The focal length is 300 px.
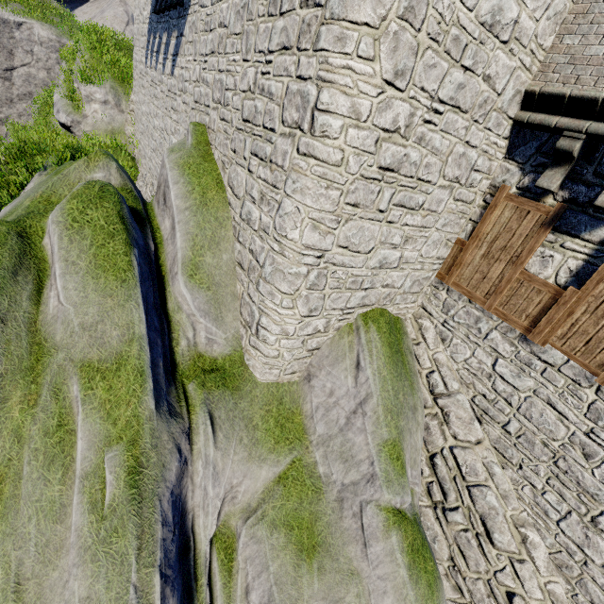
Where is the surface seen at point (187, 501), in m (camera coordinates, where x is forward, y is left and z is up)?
(5.08, 1.93, -3.36)

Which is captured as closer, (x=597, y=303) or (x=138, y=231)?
(x=597, y=303)

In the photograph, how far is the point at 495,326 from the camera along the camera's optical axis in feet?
20.0

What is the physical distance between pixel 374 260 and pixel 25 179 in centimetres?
1671

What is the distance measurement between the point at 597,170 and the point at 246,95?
5.98 metres

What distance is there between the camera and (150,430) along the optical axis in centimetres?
443

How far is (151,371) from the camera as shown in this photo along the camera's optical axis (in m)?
4.70

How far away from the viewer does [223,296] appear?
633 cm

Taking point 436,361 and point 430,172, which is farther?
point 436,361

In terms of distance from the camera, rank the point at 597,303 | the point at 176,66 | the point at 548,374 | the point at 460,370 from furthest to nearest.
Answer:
the point at 176,66
the point at 460,370
the point at 548,374
the point at 597,303

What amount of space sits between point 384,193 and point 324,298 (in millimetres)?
2021

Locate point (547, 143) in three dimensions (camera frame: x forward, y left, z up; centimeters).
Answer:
(525, -427, 275)

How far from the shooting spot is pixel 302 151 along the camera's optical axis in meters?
4.27

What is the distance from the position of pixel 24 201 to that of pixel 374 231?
23.2ft

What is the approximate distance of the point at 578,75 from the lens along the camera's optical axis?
453 cm

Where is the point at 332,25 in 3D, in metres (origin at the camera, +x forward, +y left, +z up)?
(3.60, -0.37, 3.30)

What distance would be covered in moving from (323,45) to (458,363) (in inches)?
251

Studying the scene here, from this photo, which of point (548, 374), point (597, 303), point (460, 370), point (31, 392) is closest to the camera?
point (31, 392)

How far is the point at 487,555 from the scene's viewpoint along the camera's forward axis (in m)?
6.13

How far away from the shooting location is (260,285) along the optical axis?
5.54m

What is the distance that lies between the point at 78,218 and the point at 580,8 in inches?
330

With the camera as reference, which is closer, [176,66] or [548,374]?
[548,374]

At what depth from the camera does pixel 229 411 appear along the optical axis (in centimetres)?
580
